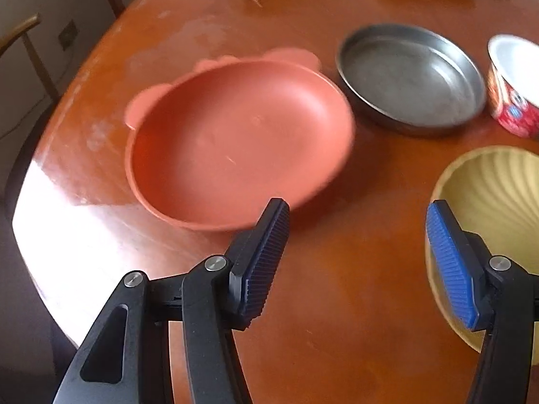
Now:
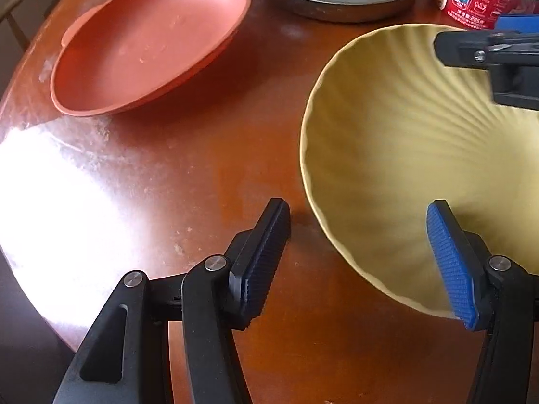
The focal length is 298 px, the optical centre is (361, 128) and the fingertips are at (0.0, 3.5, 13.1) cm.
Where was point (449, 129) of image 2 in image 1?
[499, 229]
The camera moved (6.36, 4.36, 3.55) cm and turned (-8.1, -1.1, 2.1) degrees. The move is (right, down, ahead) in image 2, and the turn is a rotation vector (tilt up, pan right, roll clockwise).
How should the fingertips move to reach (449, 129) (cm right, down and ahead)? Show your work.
In image 1: (499, 229)
Lens distortion: too large to triangulate
Depth ~ 15.3 cm
Right of the camera = (x - centre x) * depth / focal length = (449 - 361) * 15.3 / 298 = 4.5 cm
Down from the camera = (y - centre y) * depth / focal length = (129 - 128) * 15.3 / 298 = 0.1 cm
Offset = (right, down, depth) - fingertips = (4.5, 0.1, 15.3) - (0.0, 3.5, 13.1) = (4.5, -3.4, 2.2) cm
Between the fingers? no
